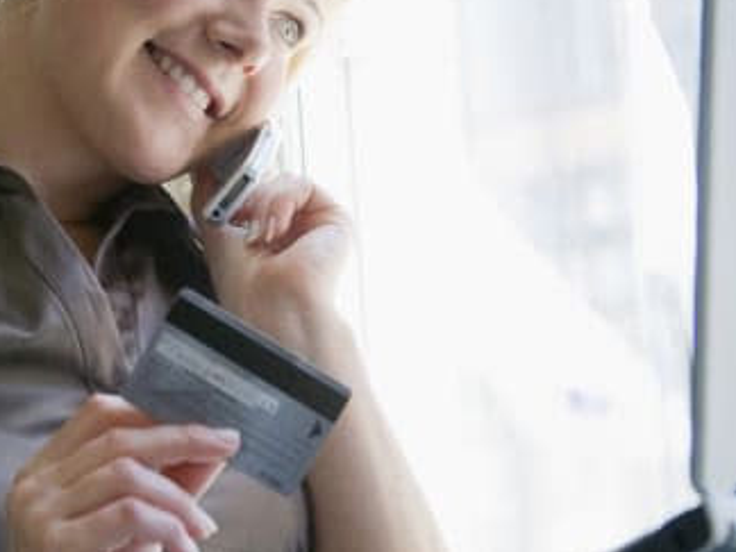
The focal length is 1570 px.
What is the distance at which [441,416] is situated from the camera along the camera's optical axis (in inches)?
61.6

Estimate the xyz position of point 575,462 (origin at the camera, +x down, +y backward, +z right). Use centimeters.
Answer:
(17, -146, 19)

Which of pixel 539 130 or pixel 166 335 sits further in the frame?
pixel 539 130

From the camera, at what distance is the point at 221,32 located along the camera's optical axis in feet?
4.15

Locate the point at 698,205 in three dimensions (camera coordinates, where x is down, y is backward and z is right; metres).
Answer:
(-0.03, -0.73, 0.15)

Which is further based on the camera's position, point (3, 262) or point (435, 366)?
point (435, 366)

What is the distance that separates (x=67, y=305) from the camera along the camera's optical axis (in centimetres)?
121

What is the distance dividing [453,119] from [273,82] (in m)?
0.29

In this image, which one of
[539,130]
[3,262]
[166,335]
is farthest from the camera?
[539,130]

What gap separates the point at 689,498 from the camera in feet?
4.62

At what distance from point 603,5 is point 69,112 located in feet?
1.70

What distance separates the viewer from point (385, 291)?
163 centimetres

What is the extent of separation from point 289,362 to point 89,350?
40cm

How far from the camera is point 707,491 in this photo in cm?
70

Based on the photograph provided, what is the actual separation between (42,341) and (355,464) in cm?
28

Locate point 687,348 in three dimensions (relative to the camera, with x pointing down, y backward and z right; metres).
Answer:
(0.07, -1.41, 0.29)

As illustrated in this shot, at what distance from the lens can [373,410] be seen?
1.32 metres

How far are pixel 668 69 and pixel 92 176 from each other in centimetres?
53

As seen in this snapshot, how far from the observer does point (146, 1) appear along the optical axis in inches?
48.7

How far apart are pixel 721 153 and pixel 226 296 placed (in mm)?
707

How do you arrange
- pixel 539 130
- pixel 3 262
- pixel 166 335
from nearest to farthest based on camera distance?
pixel 166 335 → pixel 3 262 → pixel 539 130

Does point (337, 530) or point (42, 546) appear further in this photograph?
point (337, 530)

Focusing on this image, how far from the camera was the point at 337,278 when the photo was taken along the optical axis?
1383 mm
